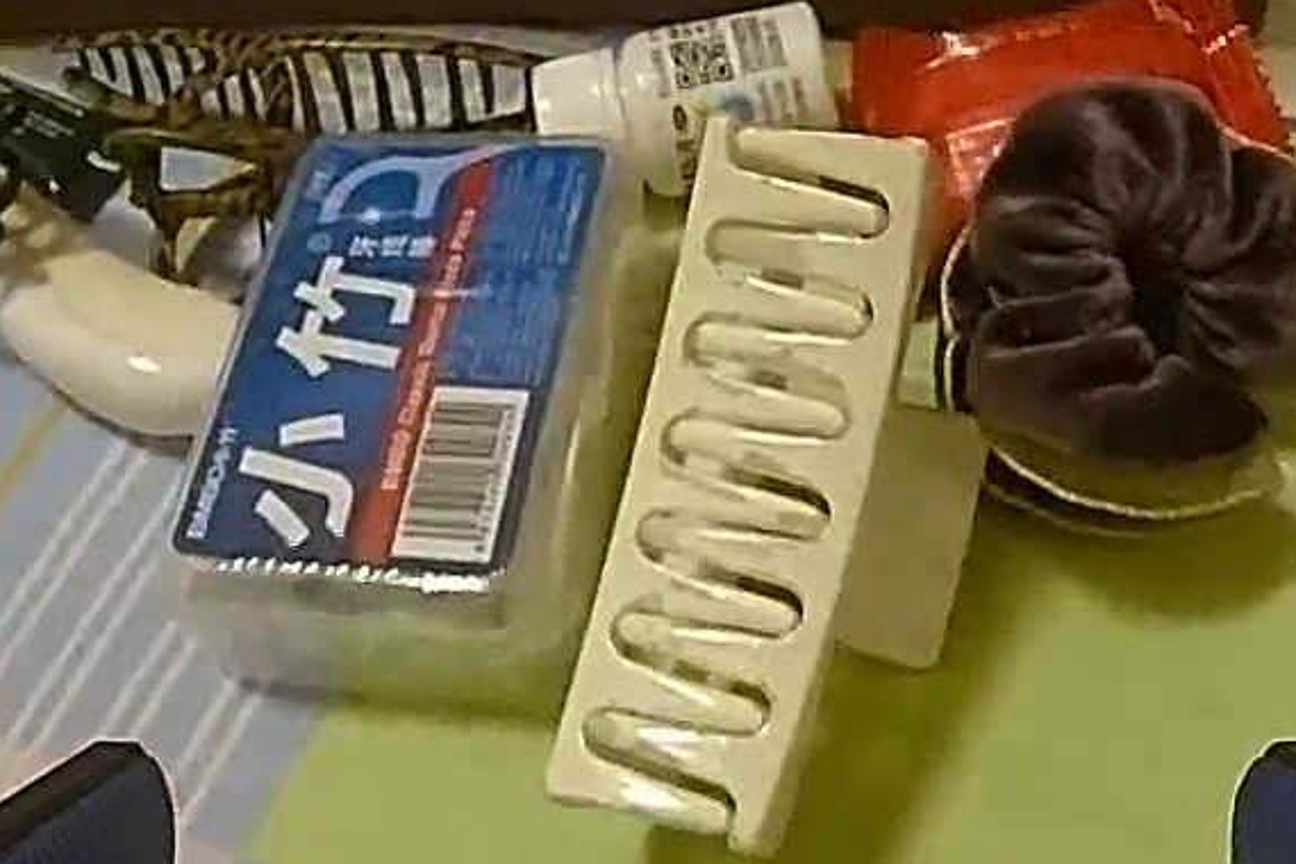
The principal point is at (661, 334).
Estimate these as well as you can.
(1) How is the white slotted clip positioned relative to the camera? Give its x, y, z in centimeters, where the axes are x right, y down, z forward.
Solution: (0.9, 1.6, 19.2)
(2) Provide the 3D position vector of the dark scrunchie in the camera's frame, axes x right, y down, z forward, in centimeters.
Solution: (6.4, -0.7, 22.2)
